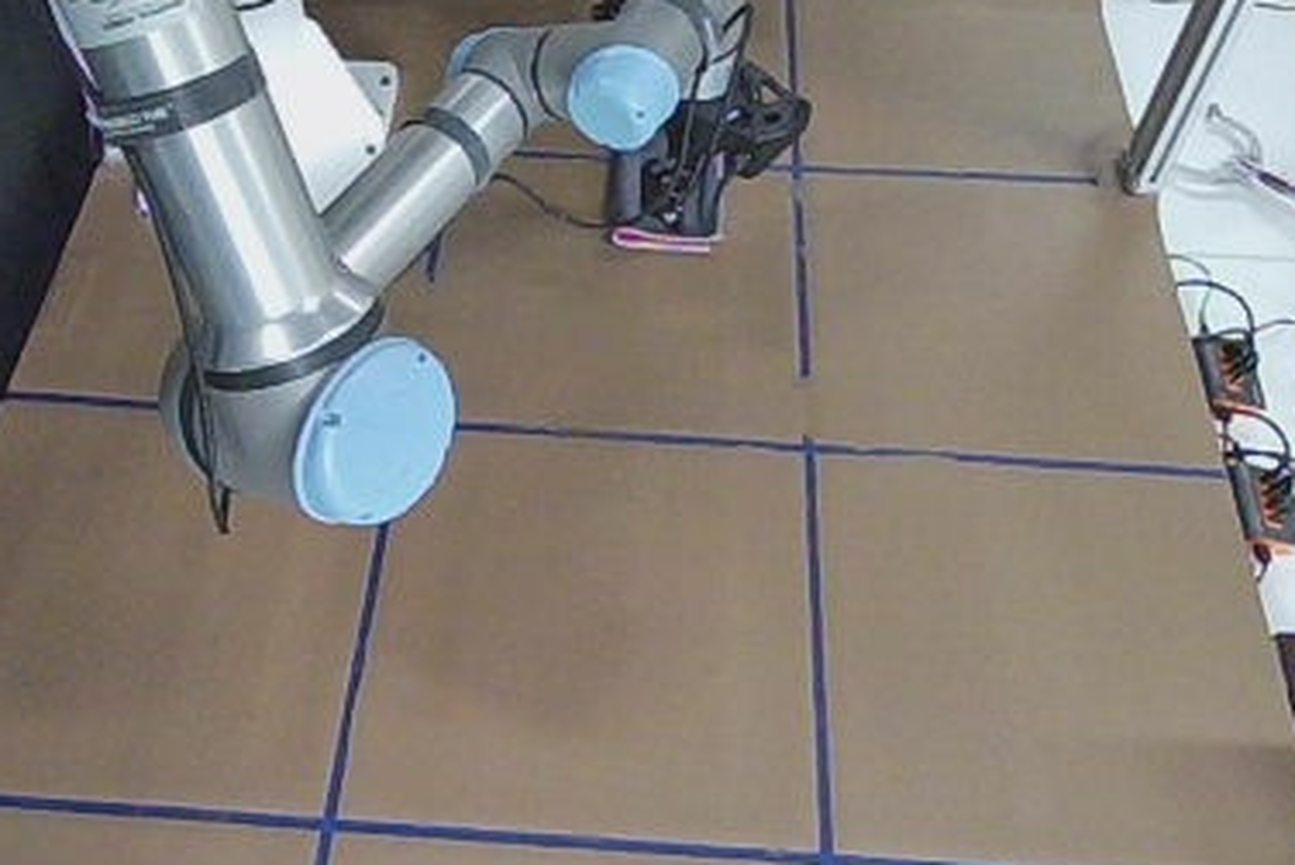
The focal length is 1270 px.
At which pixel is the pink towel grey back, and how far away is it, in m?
(680, 242), 1.394 m
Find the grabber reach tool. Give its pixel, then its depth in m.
(1238, 149), 1.627 m
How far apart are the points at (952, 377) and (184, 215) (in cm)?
84.2
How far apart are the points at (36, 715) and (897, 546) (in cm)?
77.1
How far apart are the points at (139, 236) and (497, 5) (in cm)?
56.4
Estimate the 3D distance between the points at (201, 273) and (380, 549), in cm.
48.6
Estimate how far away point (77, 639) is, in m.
1.118
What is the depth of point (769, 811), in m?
1.029
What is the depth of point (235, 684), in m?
1.091
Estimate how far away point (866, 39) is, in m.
1.600
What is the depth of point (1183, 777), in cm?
104.4
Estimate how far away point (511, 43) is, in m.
1.035
